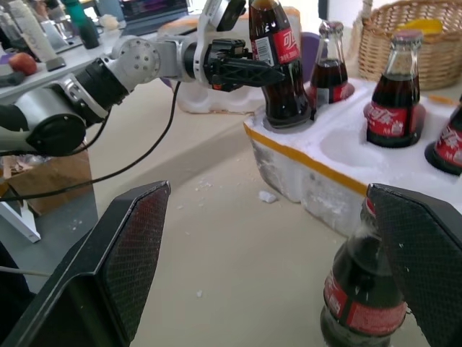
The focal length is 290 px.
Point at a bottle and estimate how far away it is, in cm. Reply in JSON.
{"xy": [395, 121], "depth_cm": 29.2}
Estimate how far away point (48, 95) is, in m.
0.34
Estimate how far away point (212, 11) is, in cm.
32.3
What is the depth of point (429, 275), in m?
0.07
